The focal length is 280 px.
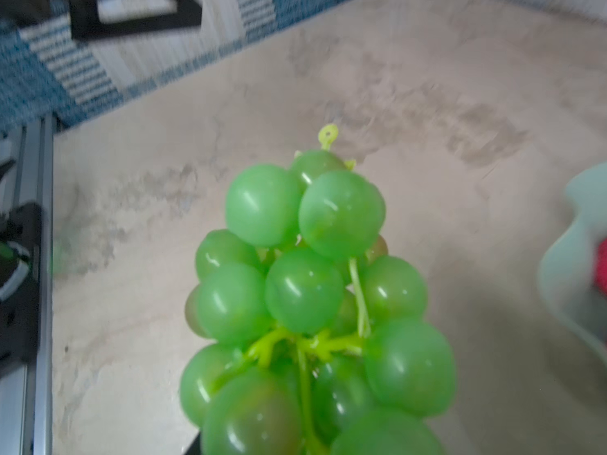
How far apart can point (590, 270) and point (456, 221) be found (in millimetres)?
90

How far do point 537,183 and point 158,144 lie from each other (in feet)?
1.421

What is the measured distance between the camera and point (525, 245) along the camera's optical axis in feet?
0.716

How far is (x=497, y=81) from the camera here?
0.330 meters

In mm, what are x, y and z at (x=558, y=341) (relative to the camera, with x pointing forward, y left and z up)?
(181, -169, -71)

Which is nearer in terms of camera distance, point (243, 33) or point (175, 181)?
point (175, 181)

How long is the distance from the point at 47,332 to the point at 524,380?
37.7 centimetres

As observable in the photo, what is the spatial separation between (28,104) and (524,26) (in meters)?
0.770

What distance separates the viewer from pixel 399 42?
1.359 ft

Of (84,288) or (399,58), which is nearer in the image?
(84,288)

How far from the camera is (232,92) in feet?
1.361

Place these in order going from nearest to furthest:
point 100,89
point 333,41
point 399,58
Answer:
point 399,58 → point 333,41 → point 100,89

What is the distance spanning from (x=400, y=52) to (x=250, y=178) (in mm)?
419

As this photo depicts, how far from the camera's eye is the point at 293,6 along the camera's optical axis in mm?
554

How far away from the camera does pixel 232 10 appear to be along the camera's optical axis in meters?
0.507

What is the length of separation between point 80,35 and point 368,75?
32.1 centimetres

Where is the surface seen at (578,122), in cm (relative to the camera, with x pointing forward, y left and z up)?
(27.6, -27.8, 9.9)

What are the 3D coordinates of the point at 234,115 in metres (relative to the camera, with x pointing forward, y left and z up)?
(0.380, 0.095, 0.144)

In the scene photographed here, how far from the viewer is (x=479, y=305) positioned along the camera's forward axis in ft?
0.658

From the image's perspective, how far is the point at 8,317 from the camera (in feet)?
0.821

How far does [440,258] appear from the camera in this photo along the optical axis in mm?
224

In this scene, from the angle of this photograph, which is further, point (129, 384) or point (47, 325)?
point (47, 325)

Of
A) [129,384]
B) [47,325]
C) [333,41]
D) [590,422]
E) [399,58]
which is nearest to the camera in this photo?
[590,422]
